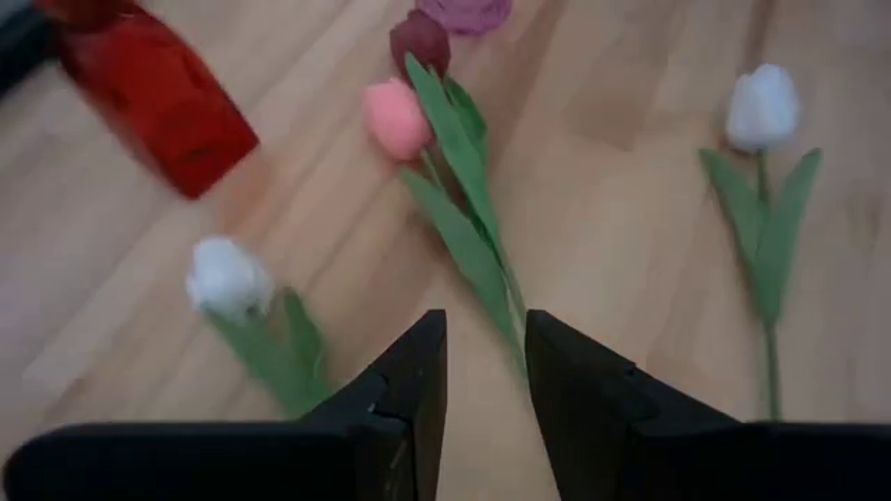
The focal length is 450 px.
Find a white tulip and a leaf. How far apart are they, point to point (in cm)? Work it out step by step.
White tulip: at (762, 117), depth: about 24.9 cm
Leaf: at (781, 228), depth: about 24.0 cm
Difference in the image plane: about 6.3 cm
Depth difference = 24.9 - 24.0 = 0.9 cm
Total distance = sqrt(difference in the image plane^2 + depth difference^2) = sqrt(6.3^2 + 0.9^2) = 6.4 cm
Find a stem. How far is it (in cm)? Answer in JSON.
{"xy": [774, 402], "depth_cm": 20.7}
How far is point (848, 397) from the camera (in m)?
0.21
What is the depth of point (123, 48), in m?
0.18
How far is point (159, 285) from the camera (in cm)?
22.0
